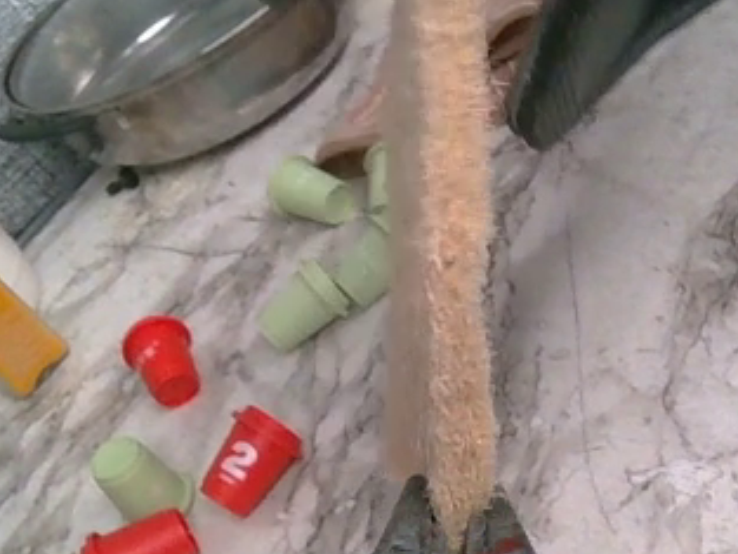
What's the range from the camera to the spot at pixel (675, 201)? 44.1 cm
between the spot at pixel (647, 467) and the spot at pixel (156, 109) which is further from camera The spot at pixel (156, 109)
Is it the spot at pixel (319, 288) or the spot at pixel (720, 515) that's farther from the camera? The spot at pixel (319, 288)
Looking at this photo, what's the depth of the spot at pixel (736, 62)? 49.5 cm
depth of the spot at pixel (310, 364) 47.1 cm
